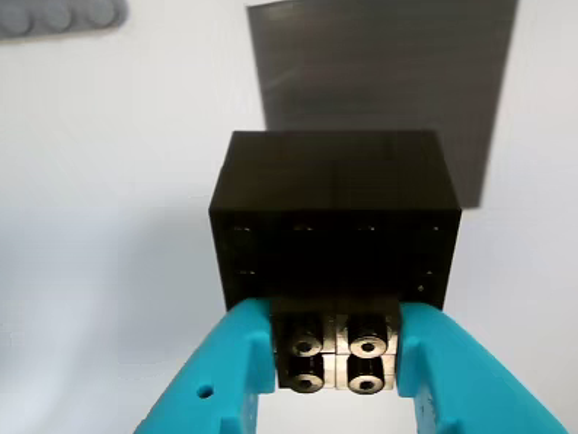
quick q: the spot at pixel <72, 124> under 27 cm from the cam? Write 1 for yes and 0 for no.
1
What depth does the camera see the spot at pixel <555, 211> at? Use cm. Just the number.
13.1
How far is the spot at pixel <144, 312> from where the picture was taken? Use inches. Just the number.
5.8
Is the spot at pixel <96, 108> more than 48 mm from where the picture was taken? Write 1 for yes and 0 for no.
1
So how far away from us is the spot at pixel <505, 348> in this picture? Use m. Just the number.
0.164
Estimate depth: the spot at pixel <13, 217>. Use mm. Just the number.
127
